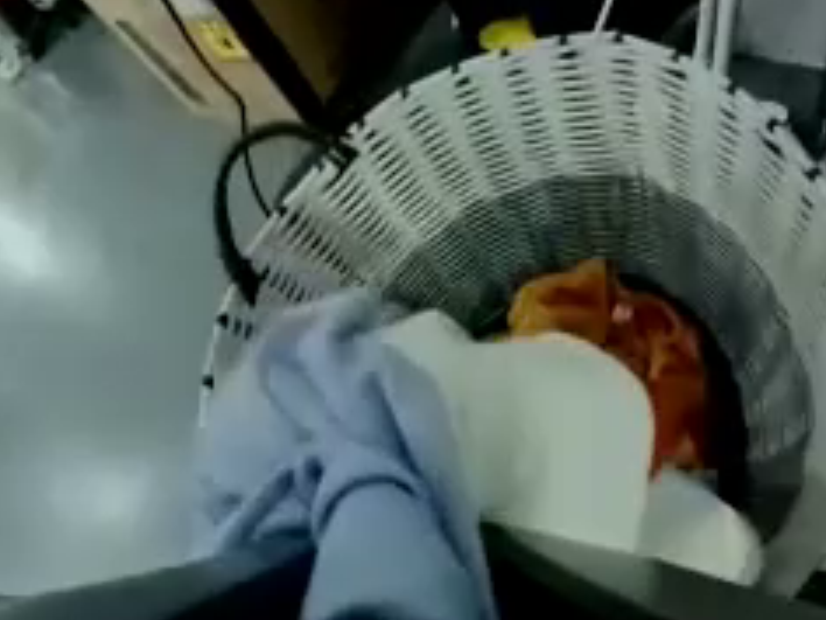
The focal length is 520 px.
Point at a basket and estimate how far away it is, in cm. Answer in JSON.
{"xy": [533, 159], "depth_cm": 44.2}
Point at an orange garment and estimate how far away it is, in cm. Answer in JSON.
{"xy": [582, 302], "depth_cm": 50.0}
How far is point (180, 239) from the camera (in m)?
0.975
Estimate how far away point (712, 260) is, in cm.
41.5
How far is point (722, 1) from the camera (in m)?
0.394
